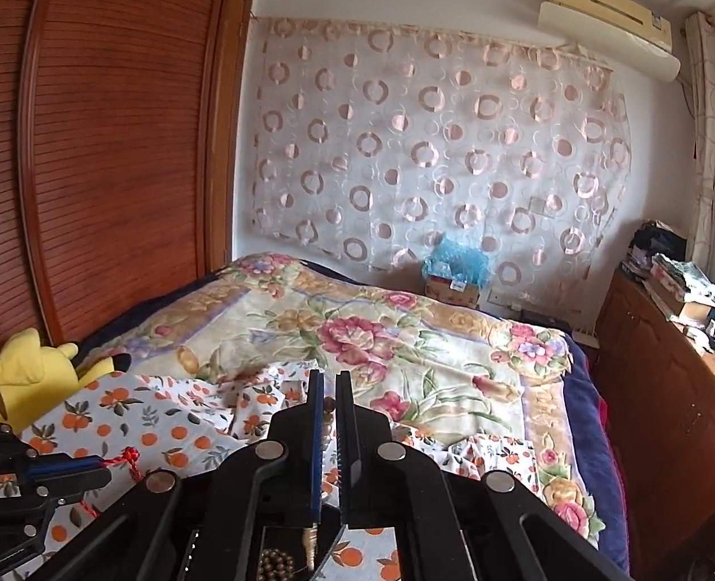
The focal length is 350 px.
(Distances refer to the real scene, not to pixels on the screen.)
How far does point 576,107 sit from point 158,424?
2.14m

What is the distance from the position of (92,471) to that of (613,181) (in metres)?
2.21

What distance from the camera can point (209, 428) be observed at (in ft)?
1.23

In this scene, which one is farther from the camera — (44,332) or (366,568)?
(44,332)

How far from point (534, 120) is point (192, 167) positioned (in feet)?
5.52

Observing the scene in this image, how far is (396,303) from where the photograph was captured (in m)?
1.34

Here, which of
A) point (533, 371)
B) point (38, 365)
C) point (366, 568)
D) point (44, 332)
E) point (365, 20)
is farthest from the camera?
point (365, 20)

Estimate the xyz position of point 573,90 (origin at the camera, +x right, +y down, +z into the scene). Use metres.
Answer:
(1.198, -1.079, 1.387)

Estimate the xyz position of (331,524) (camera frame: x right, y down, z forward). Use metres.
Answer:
(-0.019, 0.205, 0.256)

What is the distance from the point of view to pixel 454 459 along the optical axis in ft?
2.09

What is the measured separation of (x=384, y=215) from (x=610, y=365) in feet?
5.14

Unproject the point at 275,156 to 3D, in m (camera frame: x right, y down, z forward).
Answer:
(-0.506, -0.848, 2.037)

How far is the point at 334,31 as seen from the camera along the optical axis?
1.64 meters

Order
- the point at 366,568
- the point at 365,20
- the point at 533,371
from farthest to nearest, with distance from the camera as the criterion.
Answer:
1. the point at 365,20
2. the point at 533,371
3. the point at 366,568

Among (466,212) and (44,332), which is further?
(466,212)

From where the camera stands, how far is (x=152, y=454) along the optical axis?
31.9 cm

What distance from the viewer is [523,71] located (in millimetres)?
1450

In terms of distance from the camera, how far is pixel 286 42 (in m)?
1.72

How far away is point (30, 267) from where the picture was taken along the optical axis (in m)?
0.59

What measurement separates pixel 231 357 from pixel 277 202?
145.5 centimetres

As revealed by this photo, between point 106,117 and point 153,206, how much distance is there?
0.36m

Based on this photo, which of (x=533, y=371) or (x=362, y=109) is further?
(x=362, y=109)

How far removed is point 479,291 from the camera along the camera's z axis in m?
1.81
